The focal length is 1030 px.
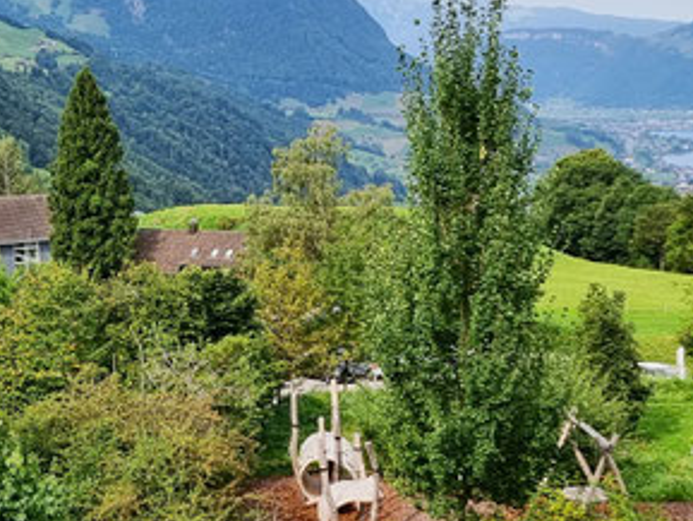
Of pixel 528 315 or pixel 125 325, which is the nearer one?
pixel 528 315

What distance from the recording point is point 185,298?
32782 millimetres

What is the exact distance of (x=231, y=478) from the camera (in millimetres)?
24666

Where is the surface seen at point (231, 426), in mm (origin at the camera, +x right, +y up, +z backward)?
(-2992, -4175, -26048)

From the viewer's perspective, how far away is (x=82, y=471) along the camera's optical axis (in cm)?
2367

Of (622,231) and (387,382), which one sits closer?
(387,382)

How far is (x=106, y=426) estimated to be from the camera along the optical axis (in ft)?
80.5

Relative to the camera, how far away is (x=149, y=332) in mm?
31901

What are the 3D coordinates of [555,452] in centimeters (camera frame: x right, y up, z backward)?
(313, -299, -1727)

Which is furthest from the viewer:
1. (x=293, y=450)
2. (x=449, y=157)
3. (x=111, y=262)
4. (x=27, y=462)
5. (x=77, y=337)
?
(x=111, y=262)

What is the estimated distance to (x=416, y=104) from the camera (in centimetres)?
1456

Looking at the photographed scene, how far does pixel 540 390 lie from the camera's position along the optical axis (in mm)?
15732

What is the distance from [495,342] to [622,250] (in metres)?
67.5

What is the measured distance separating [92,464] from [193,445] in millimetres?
2550

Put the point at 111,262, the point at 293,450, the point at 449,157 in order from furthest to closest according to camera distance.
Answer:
the point at 111,262 → the point at 293,450 → the point at 449,157

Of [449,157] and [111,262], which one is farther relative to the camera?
[111,262]

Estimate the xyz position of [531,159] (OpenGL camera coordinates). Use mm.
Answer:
(2428, 1400, -14818)

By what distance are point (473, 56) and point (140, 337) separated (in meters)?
20.0

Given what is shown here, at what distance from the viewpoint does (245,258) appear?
46.6 metres

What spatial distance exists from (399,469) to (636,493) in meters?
11.3

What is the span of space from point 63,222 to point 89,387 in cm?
2183

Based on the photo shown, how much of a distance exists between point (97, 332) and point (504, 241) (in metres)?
21.0

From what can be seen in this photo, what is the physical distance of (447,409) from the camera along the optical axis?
50.7 feet
